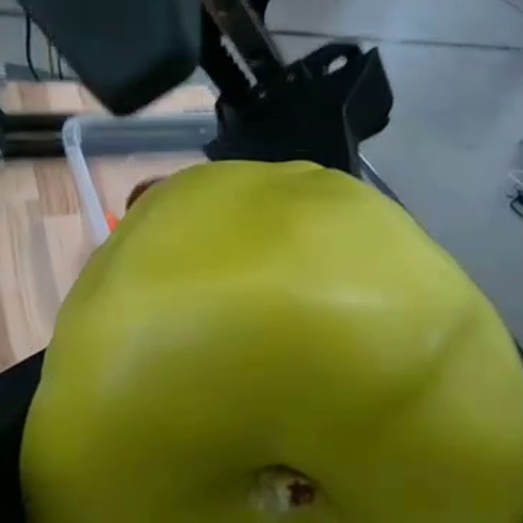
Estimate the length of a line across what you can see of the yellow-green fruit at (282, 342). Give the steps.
Real size ≈ 6.6 cm
Endpoints: (51, 342), (513, 342)
Size in pixels = 513 - 51 = 462 px
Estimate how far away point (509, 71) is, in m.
3.635
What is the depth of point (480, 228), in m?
2.250
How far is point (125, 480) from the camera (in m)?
0.061
